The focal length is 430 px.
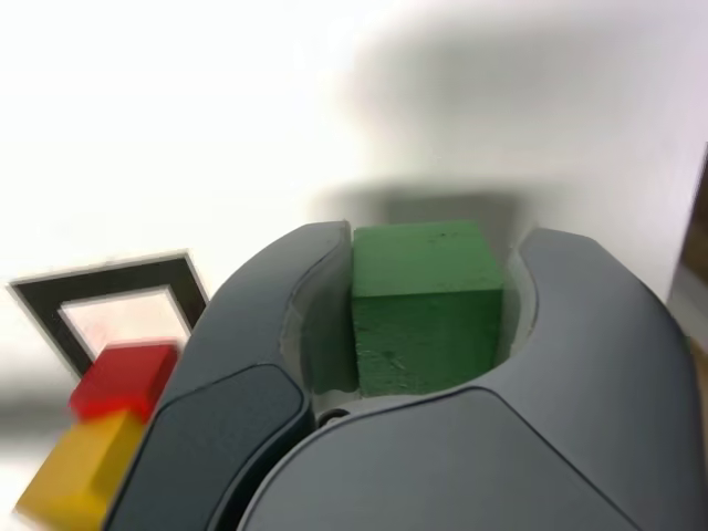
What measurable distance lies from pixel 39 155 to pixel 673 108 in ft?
0.850

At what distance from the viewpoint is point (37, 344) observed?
24.0 cm

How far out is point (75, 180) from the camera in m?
0.187

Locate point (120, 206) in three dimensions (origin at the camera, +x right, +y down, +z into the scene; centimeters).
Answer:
(-10.4, -2.7, 19.4)

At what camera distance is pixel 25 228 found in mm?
200

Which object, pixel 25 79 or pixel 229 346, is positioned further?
pixel 25 79

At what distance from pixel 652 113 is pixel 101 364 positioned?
0.280 m

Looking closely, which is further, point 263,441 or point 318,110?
point 318,110

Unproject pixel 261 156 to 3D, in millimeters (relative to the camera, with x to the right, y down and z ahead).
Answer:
(-37, -46, 181)

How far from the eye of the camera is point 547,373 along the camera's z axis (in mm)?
63

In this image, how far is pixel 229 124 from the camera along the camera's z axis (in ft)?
0.570

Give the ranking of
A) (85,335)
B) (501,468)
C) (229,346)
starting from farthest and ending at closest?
1. (85,335)
2. (229,346)
3. (501,468)

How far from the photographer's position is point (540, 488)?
0.164ft

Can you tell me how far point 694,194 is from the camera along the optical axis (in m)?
0.187

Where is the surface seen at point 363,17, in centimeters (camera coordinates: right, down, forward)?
(0.5, -8.9, 15.3)

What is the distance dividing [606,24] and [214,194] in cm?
16.5

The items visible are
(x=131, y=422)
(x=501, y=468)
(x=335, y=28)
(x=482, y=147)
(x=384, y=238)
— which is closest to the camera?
(x=501, y=468)

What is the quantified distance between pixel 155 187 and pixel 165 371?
0.097 m

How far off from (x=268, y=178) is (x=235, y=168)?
14 millimetres

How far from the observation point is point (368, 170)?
0.602 feet

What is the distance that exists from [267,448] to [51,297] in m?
0.214

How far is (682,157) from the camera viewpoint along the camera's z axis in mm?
178

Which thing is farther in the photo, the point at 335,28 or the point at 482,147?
the point at 482,147
